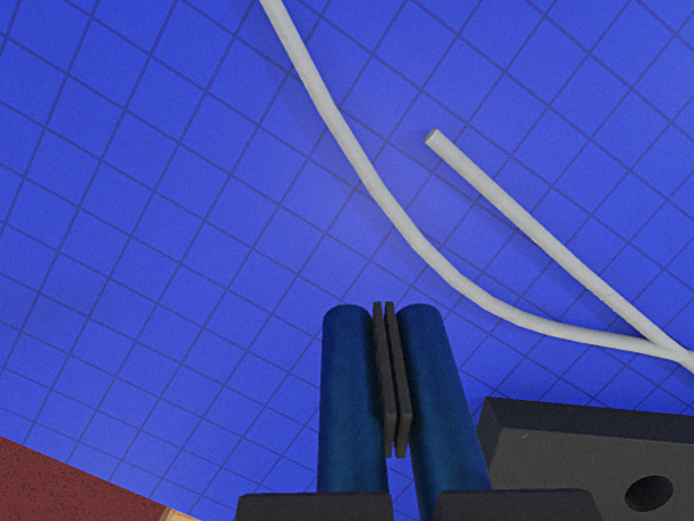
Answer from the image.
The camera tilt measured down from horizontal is 69 degrees.
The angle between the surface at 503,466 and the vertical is 90 degrees.
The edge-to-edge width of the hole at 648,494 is 21 mm.
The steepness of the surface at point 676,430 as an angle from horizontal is 90 degrees.
